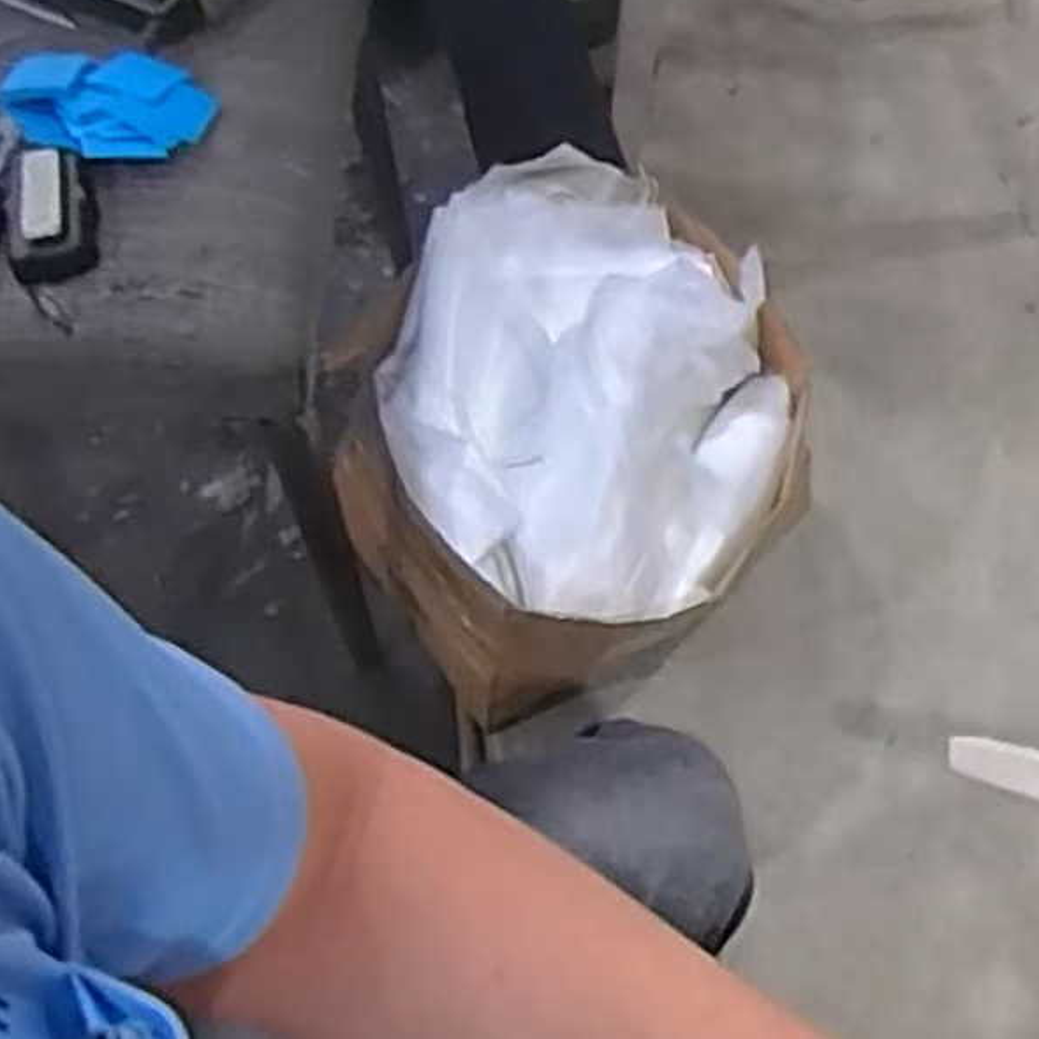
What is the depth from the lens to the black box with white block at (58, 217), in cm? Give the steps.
Edges: (52, 148), (52, 284)
True size across the view ≈ 9.0 cm
Size in the image = 284 − 148 = 136 px
Focal length ≈ 1310 px
Depth = focal length × true size ÷ size in the image = 1310 × 9.0 ÷ 136 = 86.7 cm
